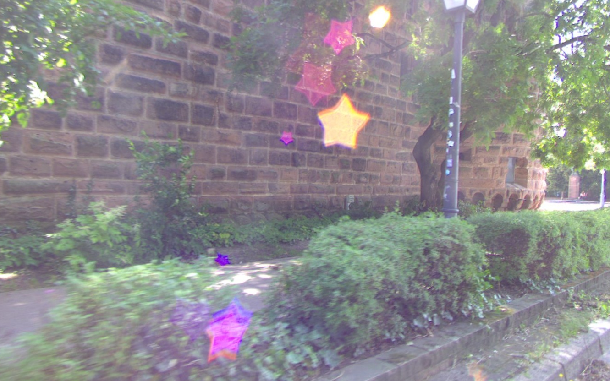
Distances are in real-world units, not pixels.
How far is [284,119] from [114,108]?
4676mm

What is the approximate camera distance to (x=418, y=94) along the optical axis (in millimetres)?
6771

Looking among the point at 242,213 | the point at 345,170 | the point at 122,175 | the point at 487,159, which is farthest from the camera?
the point at 487,159

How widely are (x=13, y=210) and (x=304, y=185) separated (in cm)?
725

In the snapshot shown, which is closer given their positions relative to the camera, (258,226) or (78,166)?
(78,166)

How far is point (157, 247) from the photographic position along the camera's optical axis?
6.93 m

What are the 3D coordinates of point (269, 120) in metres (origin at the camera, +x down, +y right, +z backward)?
(-1.71, -0.91, -11.48)

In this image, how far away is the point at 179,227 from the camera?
295 inches

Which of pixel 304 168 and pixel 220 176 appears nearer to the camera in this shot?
pixel 220 176

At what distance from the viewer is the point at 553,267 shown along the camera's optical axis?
6.11 meters

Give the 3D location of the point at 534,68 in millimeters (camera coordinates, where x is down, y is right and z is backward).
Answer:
(-1605, 3100, -6645)

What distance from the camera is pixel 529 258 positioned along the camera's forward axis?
5.39m

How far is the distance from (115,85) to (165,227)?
3.34 m

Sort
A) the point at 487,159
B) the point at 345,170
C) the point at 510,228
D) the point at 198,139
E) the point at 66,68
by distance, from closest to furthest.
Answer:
1. the point at 66,68
2. the point at 510,228
3. the point at 198,139
4. the point at 345,170
5. the point at 487,159

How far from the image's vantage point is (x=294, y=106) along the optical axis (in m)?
12.1

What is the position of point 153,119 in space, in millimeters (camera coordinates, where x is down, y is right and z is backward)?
(-1408, -3110, -9056)

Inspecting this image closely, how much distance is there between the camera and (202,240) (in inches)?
306

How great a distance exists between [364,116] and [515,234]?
950 centimetres

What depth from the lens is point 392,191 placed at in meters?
15.9

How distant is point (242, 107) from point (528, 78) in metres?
6.13

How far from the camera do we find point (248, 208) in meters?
11.1

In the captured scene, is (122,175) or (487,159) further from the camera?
(487,159)

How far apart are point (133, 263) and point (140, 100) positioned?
3.76 m
